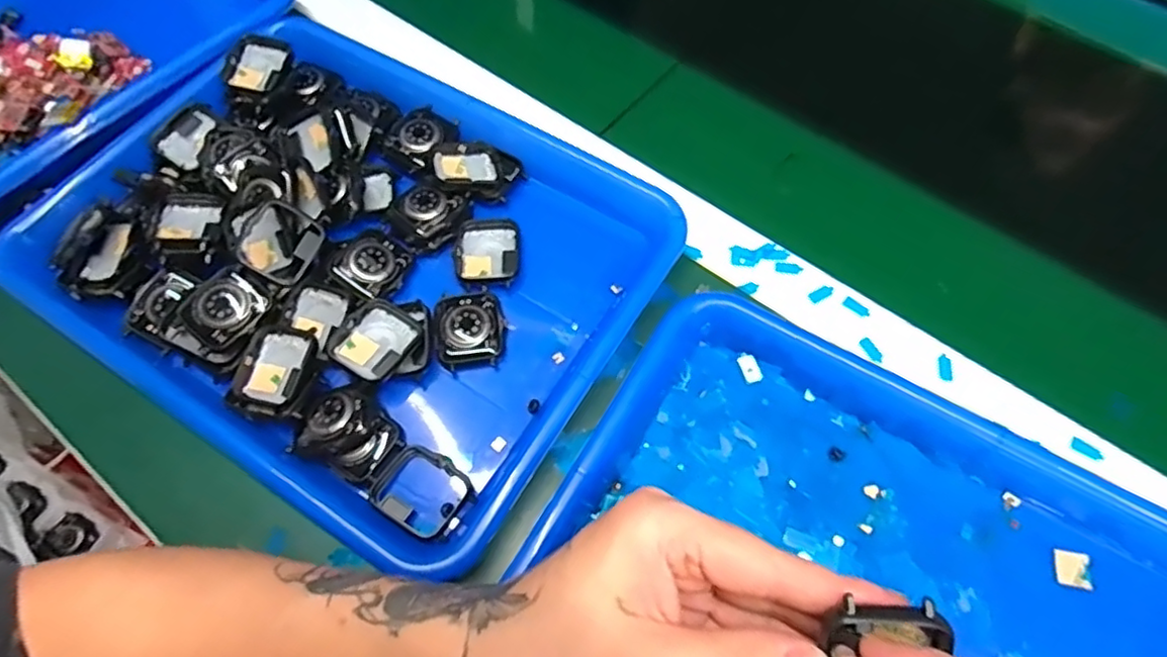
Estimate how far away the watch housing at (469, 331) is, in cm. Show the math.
Opposite edges: (468, 294), (468, 367)
True size ≈ 4.0 cm
Apparent size = 367 - 294 = 73 px
Focal length ≈ 630 px
Distance = focal length × true size / apparent size = 630 × 4.0 / 73 = 34.5 cm
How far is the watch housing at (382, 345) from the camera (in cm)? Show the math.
Opposite edges: (403, 310), (350, 372)
True size ≈ 4.4 cm
Apparent size = √((403 - 350)² + (372 - 310)²) = 82 px
Distance = focal length × true size / apparent size = 630 × 4.4 / 82 = 33.8 cm
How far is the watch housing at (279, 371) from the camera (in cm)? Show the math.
Opposite edges: (297, 329), (253, 416)
True size ≈ 5.1 cm
Apparent size = √((297 - 253)² + (416 - 329)²) = 97 px
Distance = focal length × true size / apparent size = 630 × 5.1 / 97 = 33.1 cm
